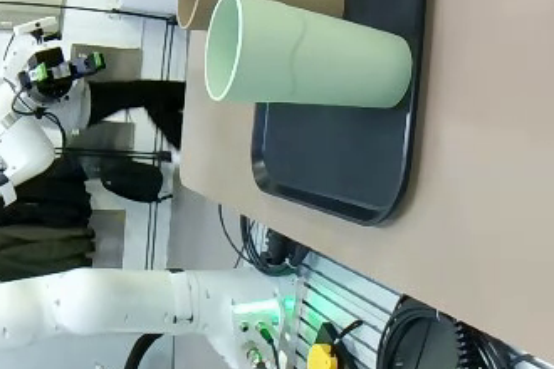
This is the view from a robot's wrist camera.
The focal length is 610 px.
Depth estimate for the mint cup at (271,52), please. Around 434 millimetres
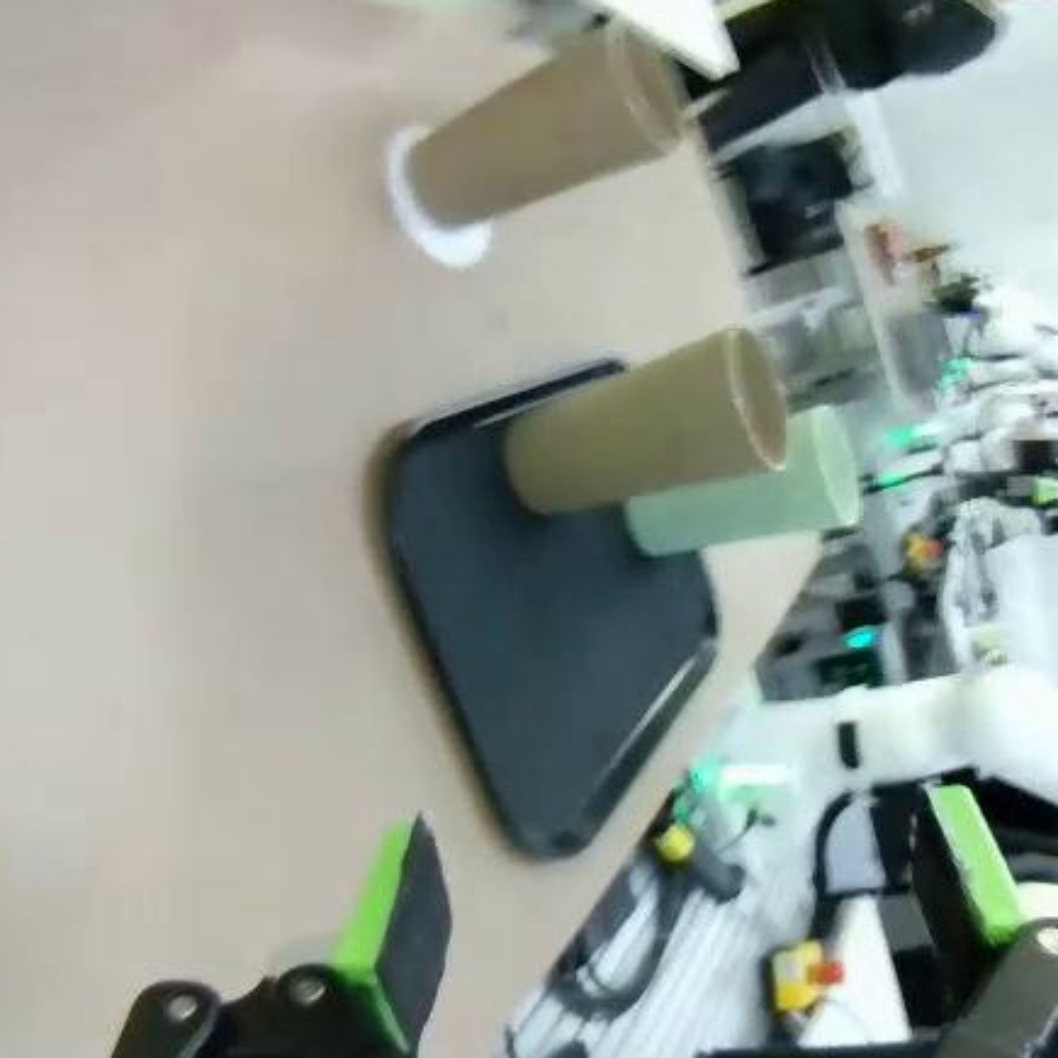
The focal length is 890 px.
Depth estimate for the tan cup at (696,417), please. Around 469 millimetres
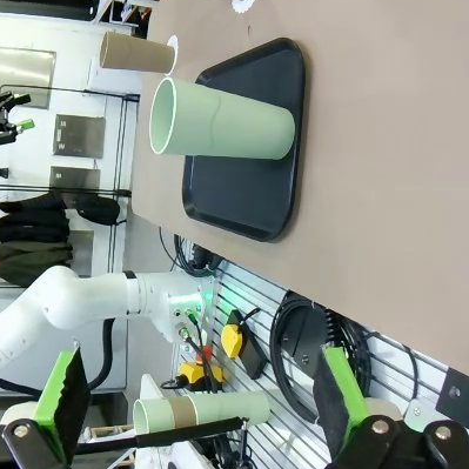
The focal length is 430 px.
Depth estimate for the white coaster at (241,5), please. Around 615 millimetres
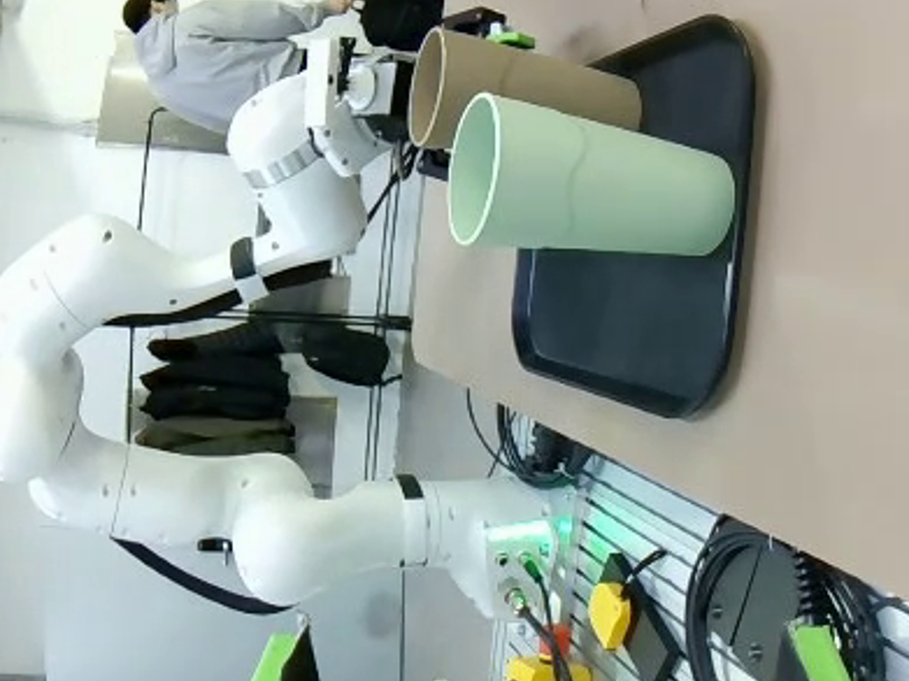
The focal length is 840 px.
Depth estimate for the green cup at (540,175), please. Around 433 millimetres
